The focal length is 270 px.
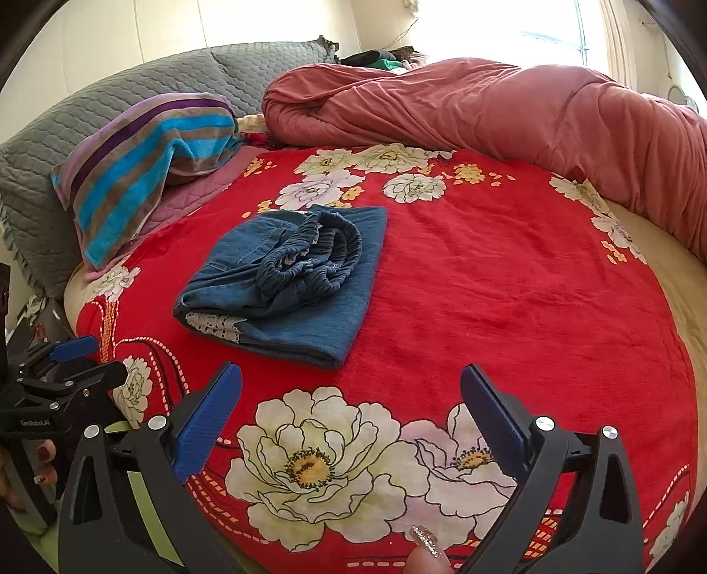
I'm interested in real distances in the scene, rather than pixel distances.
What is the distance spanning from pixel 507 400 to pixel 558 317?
0.18 metres

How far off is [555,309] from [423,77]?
0.68m

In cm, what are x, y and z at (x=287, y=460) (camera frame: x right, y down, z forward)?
(-4.2, 11.1, 15.0)

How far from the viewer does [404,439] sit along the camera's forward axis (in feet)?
0.49

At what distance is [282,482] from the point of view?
14.0cm

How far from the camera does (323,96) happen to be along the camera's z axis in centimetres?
66.7

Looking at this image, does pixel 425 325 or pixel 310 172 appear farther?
pixel 310 172

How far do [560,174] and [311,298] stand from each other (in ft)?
1.79

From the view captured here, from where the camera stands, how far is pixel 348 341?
20.5 cm

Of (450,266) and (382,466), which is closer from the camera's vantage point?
(382,466)

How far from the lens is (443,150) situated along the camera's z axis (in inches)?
20.50

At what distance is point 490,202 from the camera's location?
35.9 centimetres

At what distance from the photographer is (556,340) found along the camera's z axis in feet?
0.59

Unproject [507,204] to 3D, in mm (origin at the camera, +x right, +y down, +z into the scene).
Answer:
(239, -133, 350)

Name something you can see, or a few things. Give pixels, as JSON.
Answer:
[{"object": "bed", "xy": [672, 283]}]

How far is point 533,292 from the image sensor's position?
0.728 feet

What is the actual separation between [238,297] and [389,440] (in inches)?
6.40
